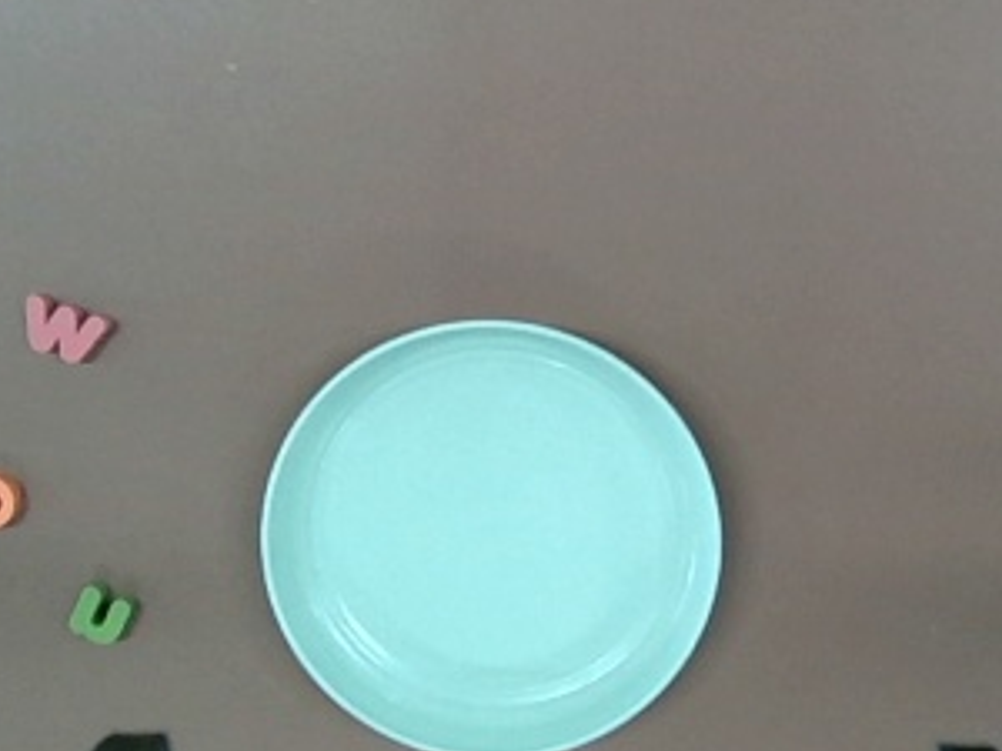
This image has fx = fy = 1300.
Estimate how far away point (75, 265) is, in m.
0.57
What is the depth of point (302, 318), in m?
0.57
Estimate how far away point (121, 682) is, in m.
0.59
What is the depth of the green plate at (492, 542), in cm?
56.9
